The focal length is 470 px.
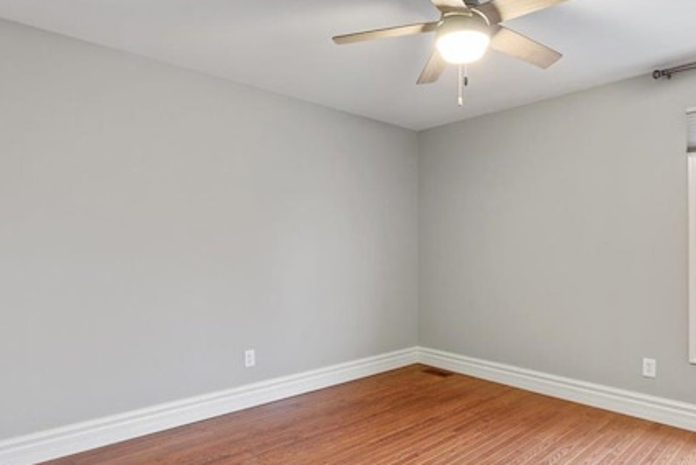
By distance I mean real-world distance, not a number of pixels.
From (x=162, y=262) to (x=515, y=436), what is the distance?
2640mm

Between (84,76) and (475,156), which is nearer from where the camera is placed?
(84,76)

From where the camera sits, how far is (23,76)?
113 inches

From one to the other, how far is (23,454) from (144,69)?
8.01 ft

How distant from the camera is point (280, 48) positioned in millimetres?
3056

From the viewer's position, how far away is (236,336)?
3637 mm

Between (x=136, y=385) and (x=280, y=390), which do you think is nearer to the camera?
(x=136, y=385)

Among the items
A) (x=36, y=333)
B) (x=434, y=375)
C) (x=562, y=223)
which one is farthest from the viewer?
(x=434, y=375)

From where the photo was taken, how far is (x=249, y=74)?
353 cm

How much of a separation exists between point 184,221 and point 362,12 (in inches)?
73.3

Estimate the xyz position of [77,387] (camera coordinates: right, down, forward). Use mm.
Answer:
(-1624, 945, 2963)

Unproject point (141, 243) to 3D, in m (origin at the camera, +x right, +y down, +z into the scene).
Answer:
(-1.35, 0.08, 3.22)

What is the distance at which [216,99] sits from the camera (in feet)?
11.8

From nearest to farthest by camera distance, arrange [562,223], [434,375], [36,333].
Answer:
[36,333] → [562,223] → [434,375]

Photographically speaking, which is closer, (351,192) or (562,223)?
(562,223)

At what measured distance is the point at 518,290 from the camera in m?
4.03

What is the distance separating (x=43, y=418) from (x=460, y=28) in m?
3.12

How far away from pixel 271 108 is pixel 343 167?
2.80 feet

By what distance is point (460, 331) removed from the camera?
4506mm

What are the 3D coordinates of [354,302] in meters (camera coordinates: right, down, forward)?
(0.08, 0.66, 4.40)

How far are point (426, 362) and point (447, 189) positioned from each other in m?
1.83

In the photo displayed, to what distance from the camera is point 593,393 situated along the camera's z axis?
3.43 meters

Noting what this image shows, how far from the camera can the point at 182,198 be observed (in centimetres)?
340
